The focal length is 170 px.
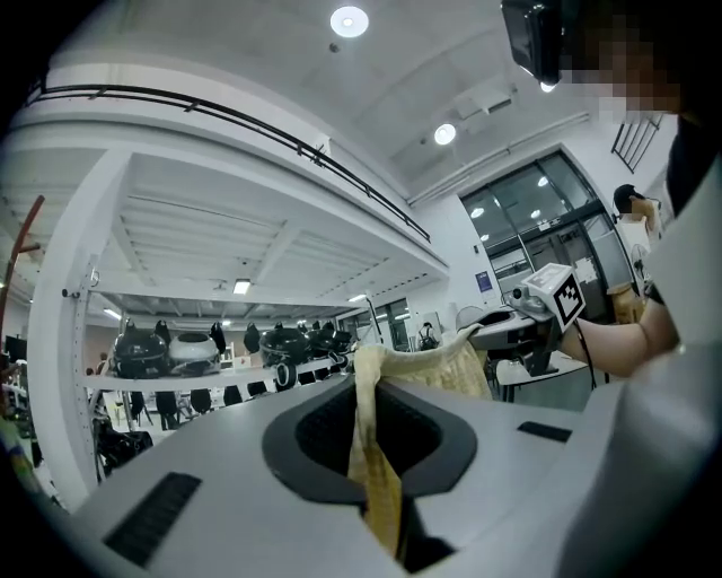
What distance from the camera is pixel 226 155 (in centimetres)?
82.6

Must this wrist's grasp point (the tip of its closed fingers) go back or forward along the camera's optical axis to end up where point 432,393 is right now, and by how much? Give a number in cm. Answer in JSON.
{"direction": "back", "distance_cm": 3.3}

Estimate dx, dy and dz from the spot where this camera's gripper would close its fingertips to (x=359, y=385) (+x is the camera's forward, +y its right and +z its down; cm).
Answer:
(-2.0, -0.8, 0.1)

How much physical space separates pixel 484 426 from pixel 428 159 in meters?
5.67

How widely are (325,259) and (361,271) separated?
1.01 meters

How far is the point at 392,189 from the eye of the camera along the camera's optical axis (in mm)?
4153

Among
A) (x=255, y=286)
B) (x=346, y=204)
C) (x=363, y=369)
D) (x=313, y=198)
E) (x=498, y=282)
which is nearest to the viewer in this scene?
(x=363, y=369)

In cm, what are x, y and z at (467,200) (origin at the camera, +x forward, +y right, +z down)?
(406.4, 308.6, -258.1)

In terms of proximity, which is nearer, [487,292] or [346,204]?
[346,204]

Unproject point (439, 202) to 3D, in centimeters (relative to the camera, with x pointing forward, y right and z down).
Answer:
(430.4, 228.5, -252.0)

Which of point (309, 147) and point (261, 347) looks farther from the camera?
point (309, 147)

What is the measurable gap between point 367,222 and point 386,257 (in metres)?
1.38

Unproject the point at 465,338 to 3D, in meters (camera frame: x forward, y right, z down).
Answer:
(0.199, 0.139, 0.062)

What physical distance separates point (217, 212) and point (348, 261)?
2.09 meters

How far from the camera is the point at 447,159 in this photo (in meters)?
3.71

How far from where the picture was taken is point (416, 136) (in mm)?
3241

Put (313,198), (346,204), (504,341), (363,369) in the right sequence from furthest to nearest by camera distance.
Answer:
(346,204) → (313,198) → (504,341) → (363,369)

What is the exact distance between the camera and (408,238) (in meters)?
2.68

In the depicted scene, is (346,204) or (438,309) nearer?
(346,204)

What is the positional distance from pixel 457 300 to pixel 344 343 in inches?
144.78

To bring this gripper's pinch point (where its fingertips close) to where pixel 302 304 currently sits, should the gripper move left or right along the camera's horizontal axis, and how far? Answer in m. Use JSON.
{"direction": "left", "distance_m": 0.379}

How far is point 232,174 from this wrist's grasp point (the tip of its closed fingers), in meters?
1.39

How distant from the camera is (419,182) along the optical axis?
14.036ft

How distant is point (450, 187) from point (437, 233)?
1.29 meters

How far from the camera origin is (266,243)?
2.01 metres

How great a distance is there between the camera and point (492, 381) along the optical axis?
2239 mm

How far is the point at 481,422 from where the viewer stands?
0.05 m
